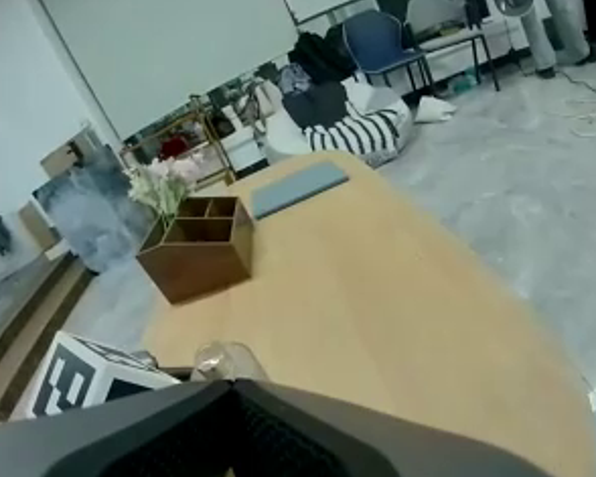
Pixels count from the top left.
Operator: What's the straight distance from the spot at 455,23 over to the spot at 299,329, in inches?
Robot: 99.0
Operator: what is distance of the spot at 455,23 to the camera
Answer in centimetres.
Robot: 188.0
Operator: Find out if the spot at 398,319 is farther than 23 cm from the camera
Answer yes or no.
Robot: Yes.
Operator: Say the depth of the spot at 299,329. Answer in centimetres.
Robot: 34.8
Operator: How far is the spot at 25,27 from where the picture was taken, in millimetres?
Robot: 1434
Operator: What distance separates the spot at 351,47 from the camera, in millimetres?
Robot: 1990
